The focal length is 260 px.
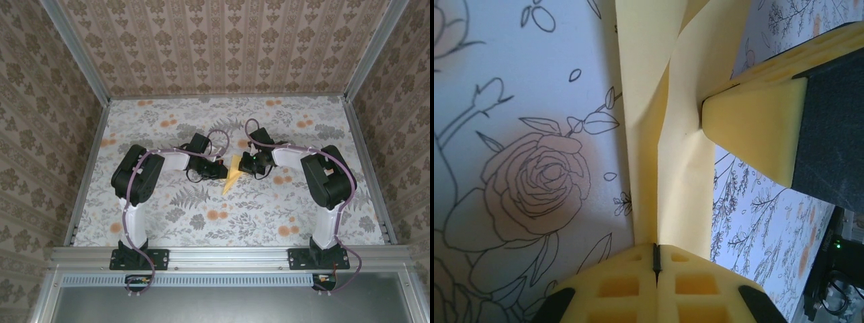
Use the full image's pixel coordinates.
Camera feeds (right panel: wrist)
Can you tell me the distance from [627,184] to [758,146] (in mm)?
45

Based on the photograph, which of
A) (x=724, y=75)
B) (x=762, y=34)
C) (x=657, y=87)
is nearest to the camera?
(x=657, y=87)

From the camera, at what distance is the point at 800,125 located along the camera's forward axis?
0.077 m

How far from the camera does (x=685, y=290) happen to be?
7.2 cm

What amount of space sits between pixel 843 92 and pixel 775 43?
105mm

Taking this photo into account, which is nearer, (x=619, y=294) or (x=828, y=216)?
(x=619, y=294)

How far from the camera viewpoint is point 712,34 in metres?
0.102

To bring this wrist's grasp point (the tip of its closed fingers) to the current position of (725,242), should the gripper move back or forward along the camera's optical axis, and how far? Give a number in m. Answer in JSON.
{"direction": "forward", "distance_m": 0.050}

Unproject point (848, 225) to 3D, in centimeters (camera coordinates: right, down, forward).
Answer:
(46.4, 14.9, 61.0)

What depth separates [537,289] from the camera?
66 mm

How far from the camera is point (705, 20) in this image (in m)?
0.098

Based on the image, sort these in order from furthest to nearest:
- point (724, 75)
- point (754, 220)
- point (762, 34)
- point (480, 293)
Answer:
point (754, 220) > point (762, 34) > point (724, 75) > point (480, 293)

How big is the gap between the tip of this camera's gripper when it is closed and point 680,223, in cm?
1.7

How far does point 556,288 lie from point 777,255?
0.211 m

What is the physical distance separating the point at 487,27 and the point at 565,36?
17 millimetres

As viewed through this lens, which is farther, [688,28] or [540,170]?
[688,28]

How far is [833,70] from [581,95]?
0.066 meters

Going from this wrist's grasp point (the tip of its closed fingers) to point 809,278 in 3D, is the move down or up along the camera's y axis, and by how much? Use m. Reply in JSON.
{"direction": "down", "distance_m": 0.122}

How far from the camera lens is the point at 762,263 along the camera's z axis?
0.197m

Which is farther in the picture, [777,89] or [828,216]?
[828,216]

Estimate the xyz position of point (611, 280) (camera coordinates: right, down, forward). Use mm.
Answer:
(-11, 32, 71)

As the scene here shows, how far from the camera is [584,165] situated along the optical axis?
0.072 m

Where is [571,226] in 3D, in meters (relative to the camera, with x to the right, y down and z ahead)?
(-0.022, 0.017, 0.071)

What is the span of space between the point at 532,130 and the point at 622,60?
0.033 m

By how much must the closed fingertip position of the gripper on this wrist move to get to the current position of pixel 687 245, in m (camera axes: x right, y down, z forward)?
(0.013, 0.001, 0.016)

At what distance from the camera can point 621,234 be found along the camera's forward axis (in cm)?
8.6

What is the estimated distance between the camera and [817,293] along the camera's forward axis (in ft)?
1.178
